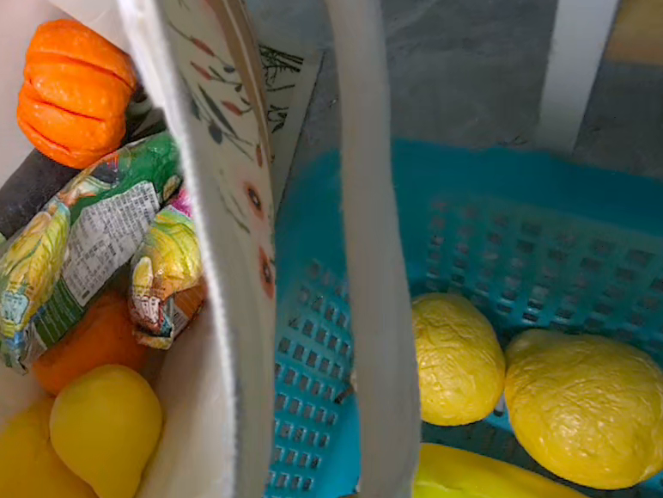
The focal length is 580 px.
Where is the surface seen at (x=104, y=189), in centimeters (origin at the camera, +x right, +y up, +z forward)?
(-10.3, 2.6, 25.0)

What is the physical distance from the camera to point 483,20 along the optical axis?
362mm

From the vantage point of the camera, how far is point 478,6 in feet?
1.197

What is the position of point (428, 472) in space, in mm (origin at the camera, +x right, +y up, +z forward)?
(36, -87, 264)

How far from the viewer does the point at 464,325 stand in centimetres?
26.9

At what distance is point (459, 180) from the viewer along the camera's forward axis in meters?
0.233

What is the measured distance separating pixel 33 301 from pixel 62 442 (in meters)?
0.070

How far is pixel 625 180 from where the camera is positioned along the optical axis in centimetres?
22.2

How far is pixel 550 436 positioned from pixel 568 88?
0.128 m

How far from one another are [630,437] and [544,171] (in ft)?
0.322

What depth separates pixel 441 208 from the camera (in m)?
0.247

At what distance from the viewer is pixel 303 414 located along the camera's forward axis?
10.93 inches

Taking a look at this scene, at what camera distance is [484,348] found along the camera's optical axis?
26.8cm

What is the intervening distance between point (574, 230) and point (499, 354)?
65 millimetres

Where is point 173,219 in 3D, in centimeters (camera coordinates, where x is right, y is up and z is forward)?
(-7.1, 1.2, 25.4)

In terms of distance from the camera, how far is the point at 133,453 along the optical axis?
262mm

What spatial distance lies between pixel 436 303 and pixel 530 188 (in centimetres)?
6.9
